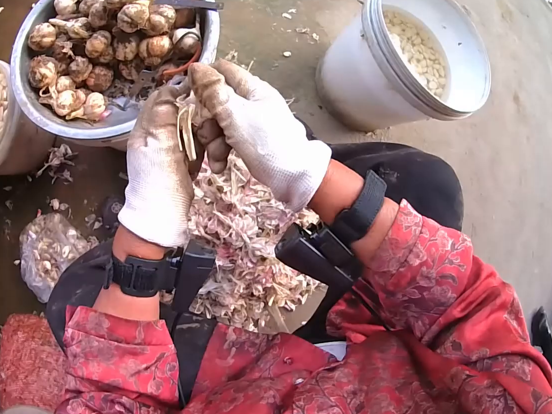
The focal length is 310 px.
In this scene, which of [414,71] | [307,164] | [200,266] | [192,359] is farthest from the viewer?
[414,71]

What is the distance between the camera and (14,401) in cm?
39.7

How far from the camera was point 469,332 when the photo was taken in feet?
0.63

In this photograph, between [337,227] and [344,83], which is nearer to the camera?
[337,227]

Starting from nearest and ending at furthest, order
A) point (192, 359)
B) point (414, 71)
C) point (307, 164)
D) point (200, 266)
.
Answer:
point (307, 164) < point (200, 266) < point (192, 359) < point (414, 71)

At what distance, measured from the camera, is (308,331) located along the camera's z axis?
44.4 cm

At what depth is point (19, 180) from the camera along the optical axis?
609mm

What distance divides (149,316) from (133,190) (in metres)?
0.12

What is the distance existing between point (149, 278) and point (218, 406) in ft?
0.43

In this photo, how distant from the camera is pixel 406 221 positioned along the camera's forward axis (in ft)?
0.79

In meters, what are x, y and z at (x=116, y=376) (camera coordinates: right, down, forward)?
(-0.140, 0.151, 0.217)

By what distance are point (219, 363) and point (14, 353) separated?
0.57 meters

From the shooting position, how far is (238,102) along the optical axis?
222 mm

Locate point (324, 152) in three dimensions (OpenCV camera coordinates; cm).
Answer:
(3.8, -4.3, 23.8)

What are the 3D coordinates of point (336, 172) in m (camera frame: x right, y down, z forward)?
(0.047, -0.027, 0.236)

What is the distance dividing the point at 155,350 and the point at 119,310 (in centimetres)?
5.5

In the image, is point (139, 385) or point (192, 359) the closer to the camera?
point (139, 385)

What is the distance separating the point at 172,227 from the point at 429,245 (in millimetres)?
213

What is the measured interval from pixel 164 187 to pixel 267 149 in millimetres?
85

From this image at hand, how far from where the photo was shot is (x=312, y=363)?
0.33m

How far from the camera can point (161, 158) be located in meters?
0.22

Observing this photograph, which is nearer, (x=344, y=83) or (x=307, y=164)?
(x=307, y=164)

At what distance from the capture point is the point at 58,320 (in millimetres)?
258
